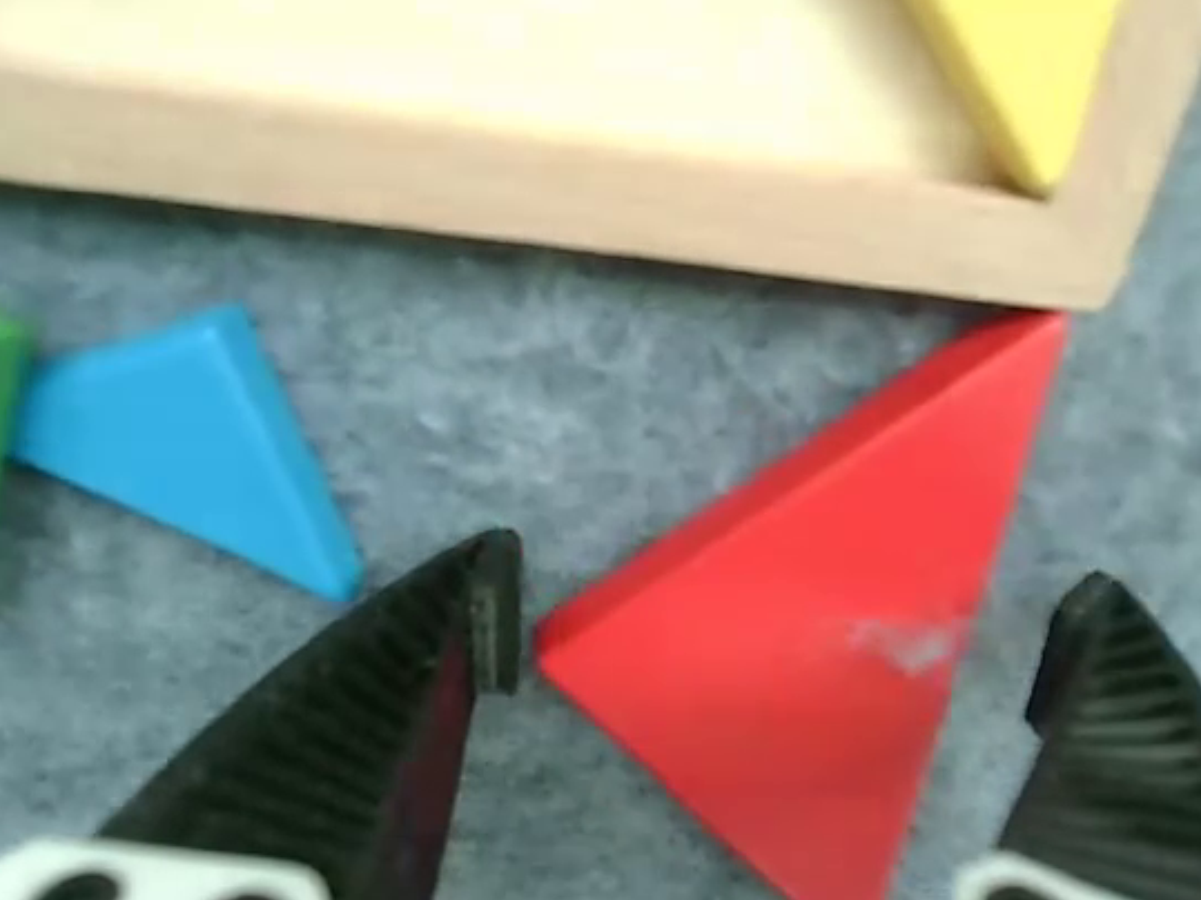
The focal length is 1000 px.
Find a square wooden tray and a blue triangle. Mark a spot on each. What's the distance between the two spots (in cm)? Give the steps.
Square wooden tray: pixel (636, 45), depth: about 9.3 cm
Blue triangle: pixel (170, 424), depth: about 10.2 cm
Difference across the image: about 5.8 cm
Depth difference = 10.2 - 9.3 = 0.9 cm
Total distance = sqrt(difference across the image^2 + depth difference^2) = sqrt(5.8^2 + 0.9^2) = 5.9 cm
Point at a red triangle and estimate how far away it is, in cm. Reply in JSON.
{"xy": [769, 658], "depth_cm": 11.1}
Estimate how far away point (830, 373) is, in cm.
10.9
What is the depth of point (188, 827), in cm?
7.7
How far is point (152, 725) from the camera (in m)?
0.129
